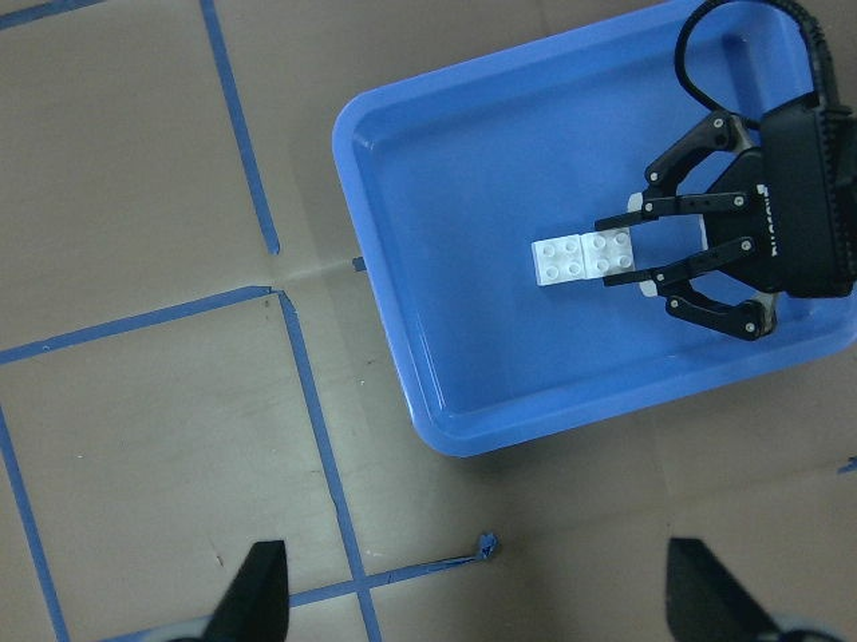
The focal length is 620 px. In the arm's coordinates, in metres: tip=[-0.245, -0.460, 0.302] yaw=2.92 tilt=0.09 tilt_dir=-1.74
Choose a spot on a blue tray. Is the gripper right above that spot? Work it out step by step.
Blue tray: pixel (484, 157)
Where the gripper would land: (454, 391)
Gap right in the picture: about 0.026 m
Gap up in the picture: about 0.174 m
Picture right, in the arm's axes = (cos(yaw), sin(yaw)) = (cos(2.92), sin(2.92)) = (-0.976, 0.220)
Picture up, in the arm's axes = (-sin(yaw), cos(yaw)) = (-0.220, -0.976)
Move = gap right * picture right + gap up * picture up = 0.026 * (-0.976, 0.220) + 0.174 * (-0.220, -0.976) = (-0.064, -0.164) m
Target = tip + move = (-0.245, -0.460) + (-0.064, -0.164) = (-0.309, -0.624) m
Distance to move = sqrt((-0.064)^2 + (-0.164)^2) = 0.176 m
Lined up (within 0.02 m)? 0.176 >= 0.02, so no
